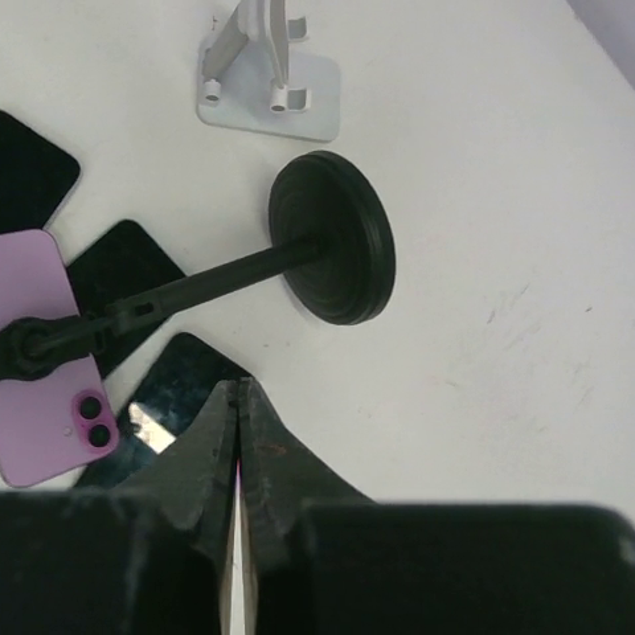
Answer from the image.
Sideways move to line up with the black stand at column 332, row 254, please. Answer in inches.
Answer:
2.2 in right
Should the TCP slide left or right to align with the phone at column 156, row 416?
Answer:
left
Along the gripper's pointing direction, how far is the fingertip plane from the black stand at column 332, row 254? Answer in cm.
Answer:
17.5 cm
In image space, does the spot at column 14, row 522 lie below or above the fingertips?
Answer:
below
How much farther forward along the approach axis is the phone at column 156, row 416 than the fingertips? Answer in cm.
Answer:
11.3 cm
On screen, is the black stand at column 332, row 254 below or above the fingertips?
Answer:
above
